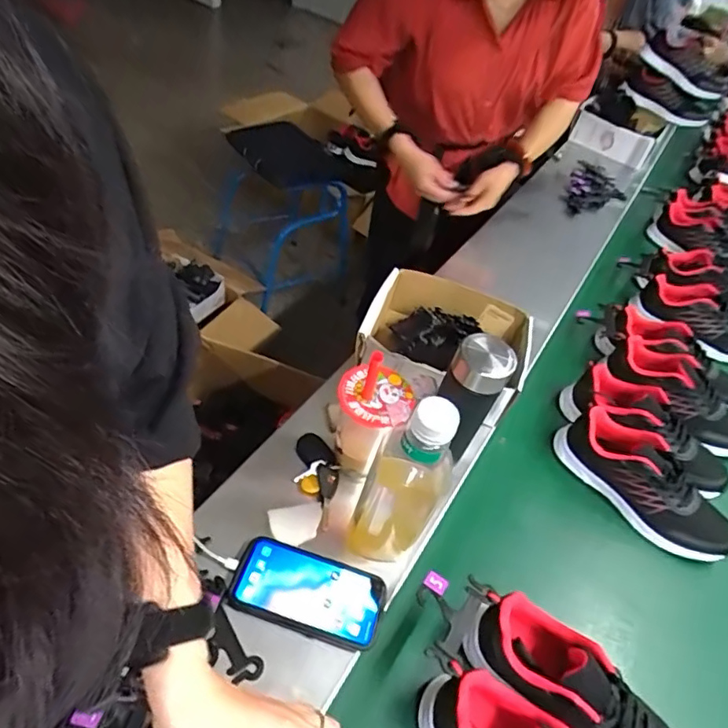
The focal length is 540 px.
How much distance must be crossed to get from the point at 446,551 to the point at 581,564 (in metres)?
0.178

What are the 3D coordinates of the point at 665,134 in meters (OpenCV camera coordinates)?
(0.799, -0.609, 1.419)

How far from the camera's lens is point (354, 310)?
1.783m

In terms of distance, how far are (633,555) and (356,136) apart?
5.733 ft

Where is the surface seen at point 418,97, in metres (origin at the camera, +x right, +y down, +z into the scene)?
(0.111, -0.542, 1.089)

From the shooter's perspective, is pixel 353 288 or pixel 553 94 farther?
pixel 353 288

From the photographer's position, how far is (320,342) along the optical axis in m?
1.876

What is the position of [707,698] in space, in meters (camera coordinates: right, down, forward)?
(0.387, 0.376, 0.602)

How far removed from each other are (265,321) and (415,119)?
683 millimetres

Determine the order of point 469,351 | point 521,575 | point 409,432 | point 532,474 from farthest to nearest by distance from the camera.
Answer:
point 532,474 > point 521,575 > point 469,351 > point 409,432

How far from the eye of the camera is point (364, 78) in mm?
1028

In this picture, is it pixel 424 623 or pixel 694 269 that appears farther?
pixel 694 269

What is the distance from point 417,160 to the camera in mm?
1029

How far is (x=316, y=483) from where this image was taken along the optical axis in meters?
0.663

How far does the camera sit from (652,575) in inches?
27.46

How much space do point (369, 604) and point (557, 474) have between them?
36.8 centimetres

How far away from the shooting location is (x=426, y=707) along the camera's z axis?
53.6 centimetres

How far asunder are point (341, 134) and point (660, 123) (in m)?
1.065

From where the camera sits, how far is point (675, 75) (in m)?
1.491

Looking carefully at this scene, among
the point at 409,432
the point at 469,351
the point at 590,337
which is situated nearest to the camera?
the point at 409,432

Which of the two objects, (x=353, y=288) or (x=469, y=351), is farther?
(x=353, y=288)

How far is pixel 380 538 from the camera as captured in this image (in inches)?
24.97

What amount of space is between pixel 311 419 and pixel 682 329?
646mm
